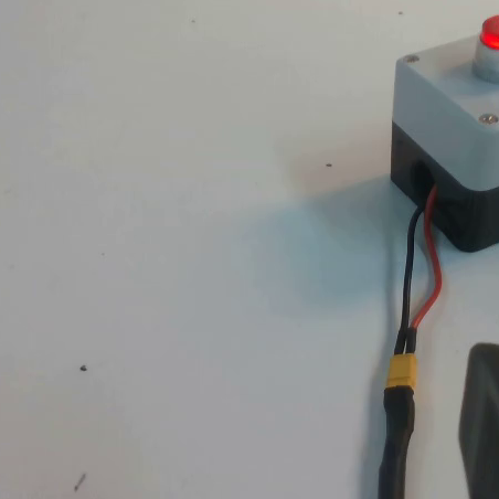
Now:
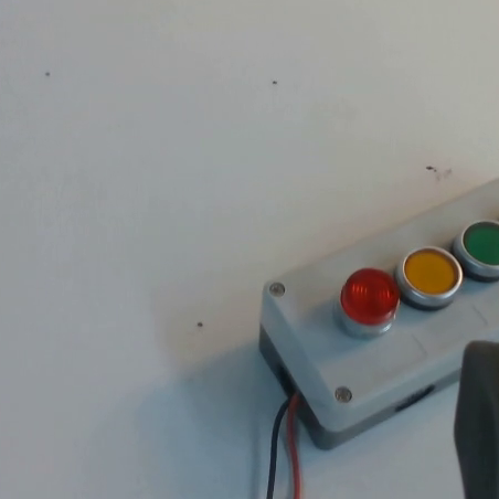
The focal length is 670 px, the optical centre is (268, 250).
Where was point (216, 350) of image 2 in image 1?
[346, 184]
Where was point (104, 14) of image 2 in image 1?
out of view
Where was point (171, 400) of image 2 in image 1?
[298, 220]
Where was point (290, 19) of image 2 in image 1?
out of view
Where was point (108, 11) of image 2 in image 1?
out of view
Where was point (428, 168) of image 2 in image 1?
out of view
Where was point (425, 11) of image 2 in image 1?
out of view
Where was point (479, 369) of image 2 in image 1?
on the gripper
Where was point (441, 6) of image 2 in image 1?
out of view
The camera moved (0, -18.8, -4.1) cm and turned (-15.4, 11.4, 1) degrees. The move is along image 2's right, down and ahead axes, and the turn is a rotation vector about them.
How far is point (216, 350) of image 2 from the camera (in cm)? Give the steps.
In image 1: (346, 184)
Lens distortion: small
With the camera's turn undone = (346, 184) rotated by (15.4, -11.4, -1) degrees = (209, -8)
Disparity in y = -8 − 350 = -358 px
Pixels from centre = -8 − 250 = -258 px
Depth = (focal length × move down − pixels from centre × move ahead) ÷ disparity = (670 × (-18.8) − (-258) × (-4.1)) ÷ (-358) = (-12596 − 1057.8) ÷ (-358) = -13653.8 ÷ (-358) = 38.1 cm
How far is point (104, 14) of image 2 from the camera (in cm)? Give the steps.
In image 1: out of view, so can't triangulate
Depth ≈ 51.9 cm
